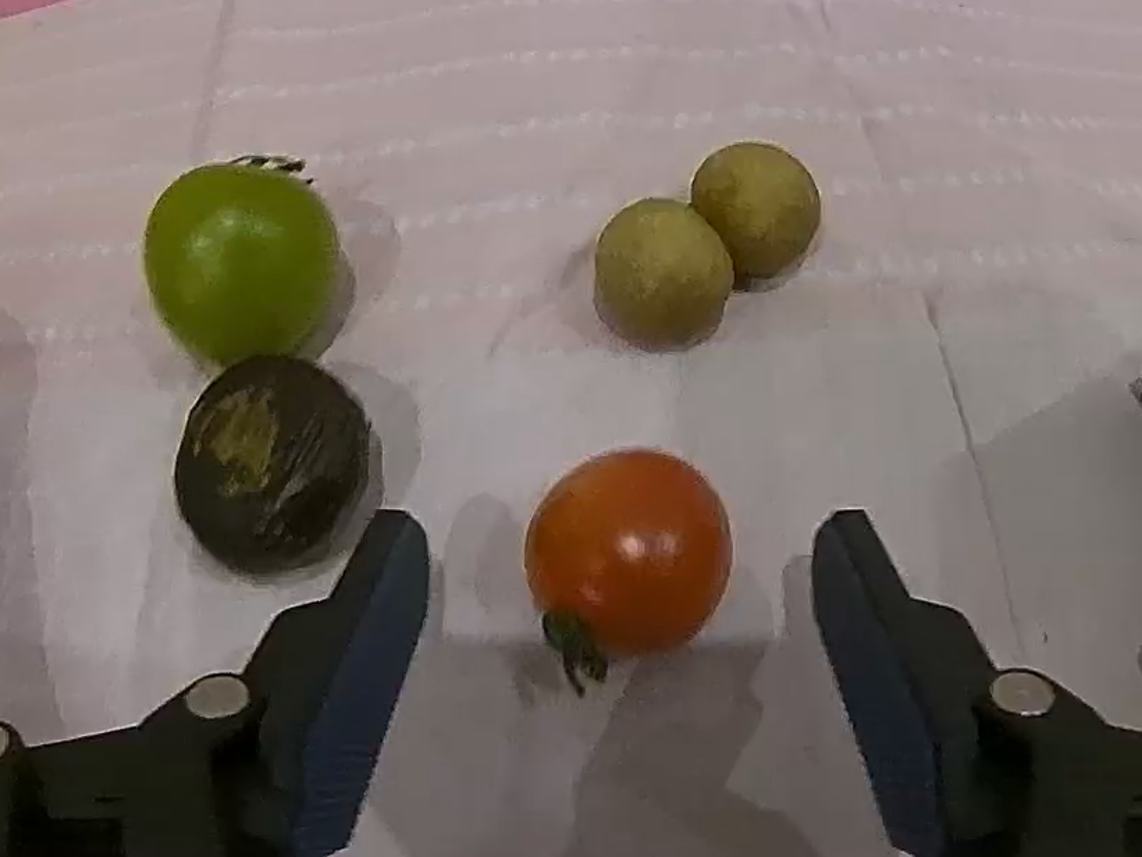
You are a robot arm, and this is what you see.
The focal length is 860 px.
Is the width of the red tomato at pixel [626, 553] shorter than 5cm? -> yes
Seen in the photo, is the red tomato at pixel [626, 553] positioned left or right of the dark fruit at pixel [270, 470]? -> right
